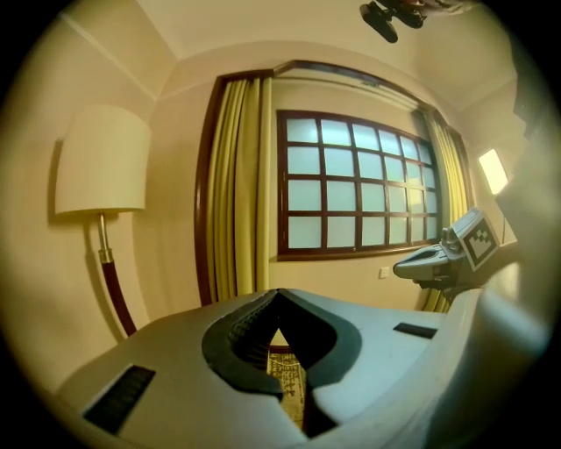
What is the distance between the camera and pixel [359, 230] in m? The depth is 0.899 meters.
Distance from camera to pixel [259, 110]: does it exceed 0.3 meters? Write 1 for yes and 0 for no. 1
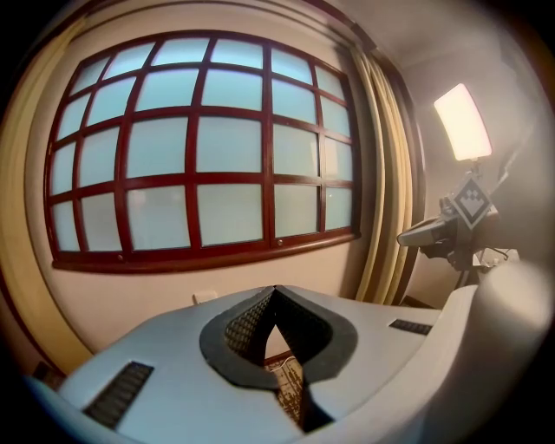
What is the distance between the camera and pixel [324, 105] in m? The depth is 0.578 meters.
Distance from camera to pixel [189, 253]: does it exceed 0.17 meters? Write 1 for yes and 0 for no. 1
